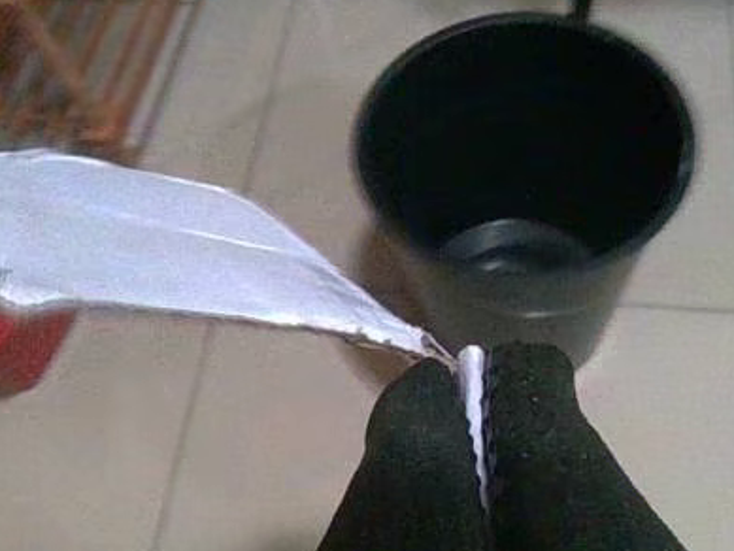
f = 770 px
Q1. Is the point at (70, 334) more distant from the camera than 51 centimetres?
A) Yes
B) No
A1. A

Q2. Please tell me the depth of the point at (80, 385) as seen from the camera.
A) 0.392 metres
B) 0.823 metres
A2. B

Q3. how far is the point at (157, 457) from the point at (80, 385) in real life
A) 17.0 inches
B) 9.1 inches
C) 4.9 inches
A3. C

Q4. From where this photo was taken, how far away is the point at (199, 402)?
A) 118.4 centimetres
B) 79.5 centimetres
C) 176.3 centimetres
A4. B

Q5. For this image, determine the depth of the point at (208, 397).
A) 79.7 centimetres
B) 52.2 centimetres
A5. A

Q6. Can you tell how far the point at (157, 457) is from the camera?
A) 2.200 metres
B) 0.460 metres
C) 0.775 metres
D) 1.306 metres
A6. C

